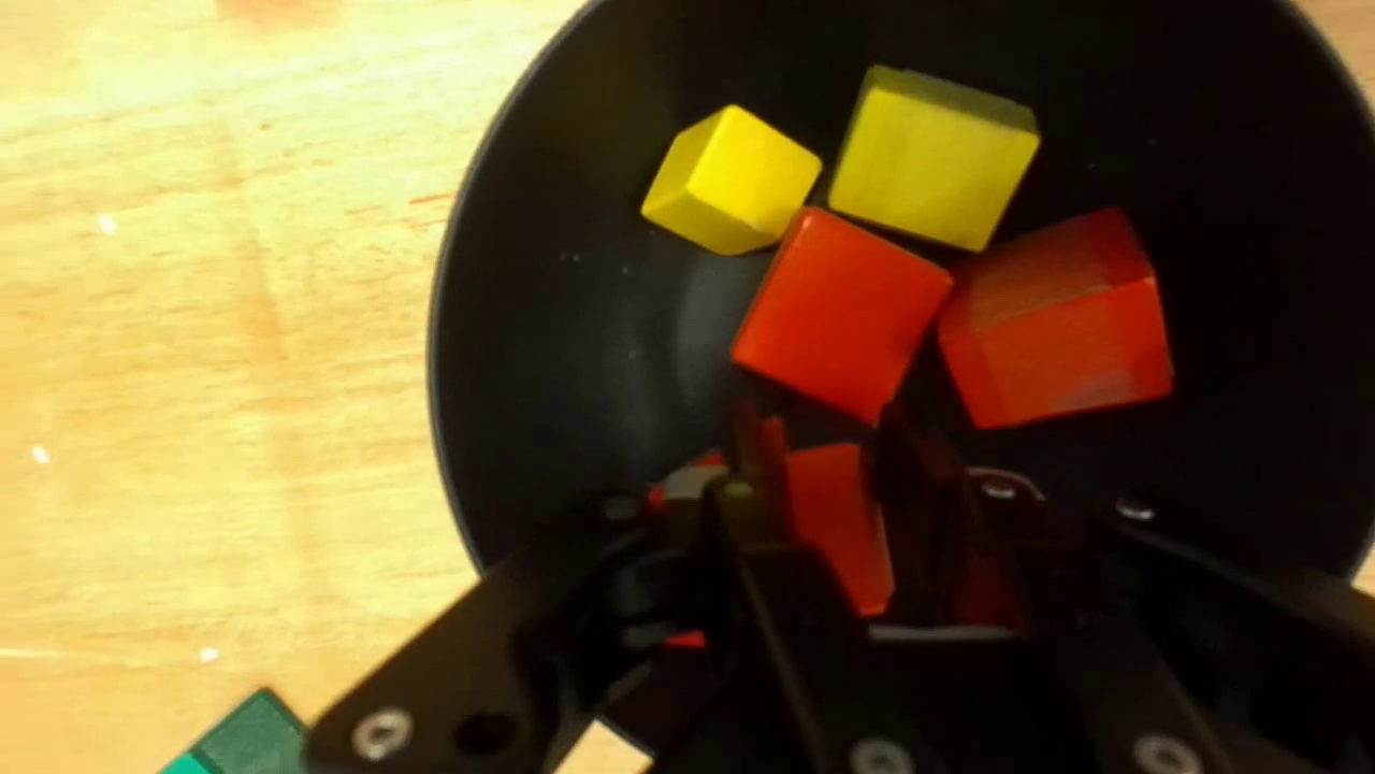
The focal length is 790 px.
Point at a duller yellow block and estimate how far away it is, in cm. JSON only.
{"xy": [934, 155], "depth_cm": 16.1}
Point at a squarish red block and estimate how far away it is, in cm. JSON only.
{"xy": [843, 312], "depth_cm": 16.2}
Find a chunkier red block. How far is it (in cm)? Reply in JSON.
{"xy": [1057, 323], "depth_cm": 15.7}
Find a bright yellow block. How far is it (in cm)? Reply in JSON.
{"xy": [736, 184], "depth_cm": 16.2}
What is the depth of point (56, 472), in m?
0.233
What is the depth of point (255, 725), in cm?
22.7
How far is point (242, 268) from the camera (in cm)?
21.6
